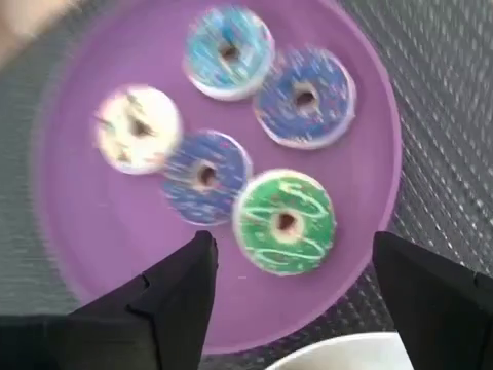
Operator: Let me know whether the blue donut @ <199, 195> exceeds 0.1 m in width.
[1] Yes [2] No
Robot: 2
